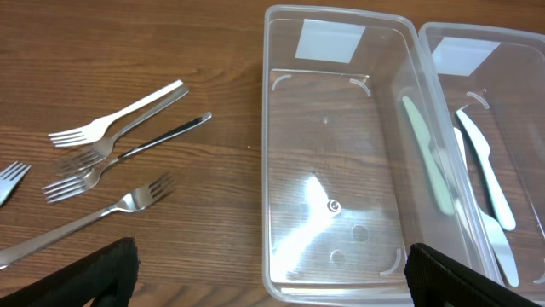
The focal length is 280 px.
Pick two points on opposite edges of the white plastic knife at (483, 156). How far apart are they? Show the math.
Physical size ≈ 16.4 cm
Edge pixels: (467, 115), (511, 229)
Size in the image = √((511 − 467)² + (229 − 115)²) = 122 px
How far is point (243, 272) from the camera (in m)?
0.289
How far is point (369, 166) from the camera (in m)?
0.358
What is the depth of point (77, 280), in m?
0.067
